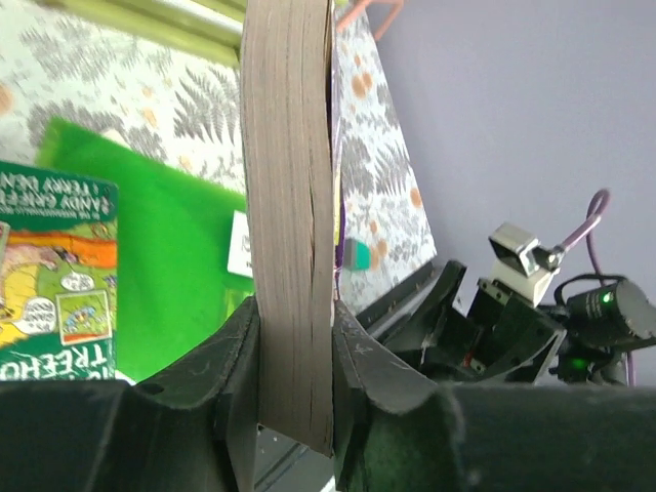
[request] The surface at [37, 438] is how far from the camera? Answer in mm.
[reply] The surface at [37, 438] sits about 30 mm away.
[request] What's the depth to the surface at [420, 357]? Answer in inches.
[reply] Approximately 19 in.
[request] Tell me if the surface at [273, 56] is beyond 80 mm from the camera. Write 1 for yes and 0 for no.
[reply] 1
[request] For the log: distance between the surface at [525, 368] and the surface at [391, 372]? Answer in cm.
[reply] It's about 36 cm.
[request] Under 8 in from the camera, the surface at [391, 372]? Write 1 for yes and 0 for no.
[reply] 1
